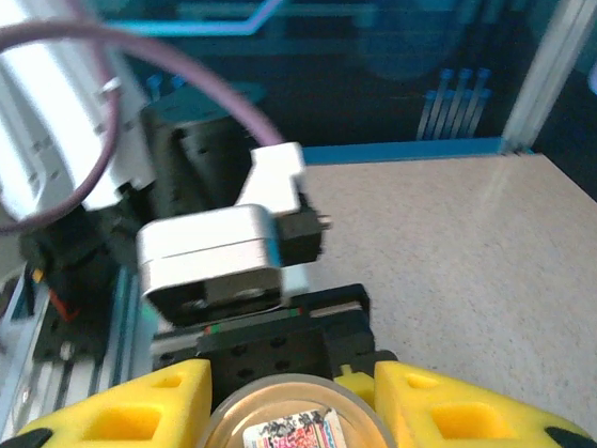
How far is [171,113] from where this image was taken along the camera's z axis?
204mm

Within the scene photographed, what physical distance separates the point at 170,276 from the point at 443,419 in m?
0.081

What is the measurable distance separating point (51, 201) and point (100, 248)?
0.090 m

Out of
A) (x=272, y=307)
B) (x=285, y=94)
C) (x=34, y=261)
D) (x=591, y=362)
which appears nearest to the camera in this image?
(x=272, y=307)

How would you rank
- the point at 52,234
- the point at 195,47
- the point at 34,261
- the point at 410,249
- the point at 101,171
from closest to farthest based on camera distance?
the point at 101,171, the point at 52,234, the point at 34,261, the point at 410,249, the point at 195,47

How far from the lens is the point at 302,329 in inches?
6.76

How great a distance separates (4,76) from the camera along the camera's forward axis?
0.303m

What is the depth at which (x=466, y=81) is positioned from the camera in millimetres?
769

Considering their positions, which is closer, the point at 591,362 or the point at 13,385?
the point at 13,385

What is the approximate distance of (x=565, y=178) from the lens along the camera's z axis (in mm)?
758

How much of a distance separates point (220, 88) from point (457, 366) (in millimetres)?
413

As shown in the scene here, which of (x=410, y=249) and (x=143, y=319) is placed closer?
(x=143, y=319)

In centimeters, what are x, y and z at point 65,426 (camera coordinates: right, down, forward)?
(-3.6, 3.1, 6.3)

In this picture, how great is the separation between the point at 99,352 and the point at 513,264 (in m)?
0.535

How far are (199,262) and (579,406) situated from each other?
482 mm

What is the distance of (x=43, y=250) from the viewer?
38.6 centimetres

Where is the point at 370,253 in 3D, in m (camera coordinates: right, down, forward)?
(0.098, 0.041, 0.579)

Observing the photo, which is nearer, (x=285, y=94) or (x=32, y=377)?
(x=32, y=377)

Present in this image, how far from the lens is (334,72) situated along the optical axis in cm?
70.6

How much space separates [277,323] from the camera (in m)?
0.175

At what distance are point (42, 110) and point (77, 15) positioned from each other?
2.47 inches

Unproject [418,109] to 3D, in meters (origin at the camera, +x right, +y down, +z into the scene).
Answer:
(0.224, -0.214, 0.788)

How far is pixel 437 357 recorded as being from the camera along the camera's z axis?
465 mm
